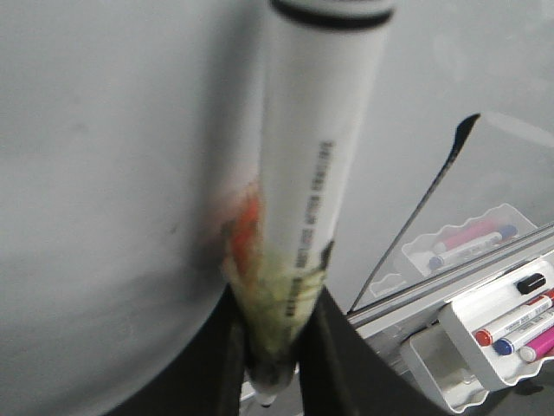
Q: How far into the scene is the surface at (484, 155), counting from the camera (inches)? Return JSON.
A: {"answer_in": 6.0}
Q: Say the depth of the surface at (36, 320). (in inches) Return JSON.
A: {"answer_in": 3.9}
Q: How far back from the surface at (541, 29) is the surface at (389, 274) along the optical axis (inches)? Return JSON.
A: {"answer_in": 4.4}
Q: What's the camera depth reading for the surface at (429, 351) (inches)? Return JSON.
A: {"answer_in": 19.6}
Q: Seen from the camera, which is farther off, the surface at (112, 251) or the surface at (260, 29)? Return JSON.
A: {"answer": "surface at (112, 251)"}
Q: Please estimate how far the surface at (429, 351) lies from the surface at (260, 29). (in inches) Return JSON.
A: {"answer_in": 20.0}
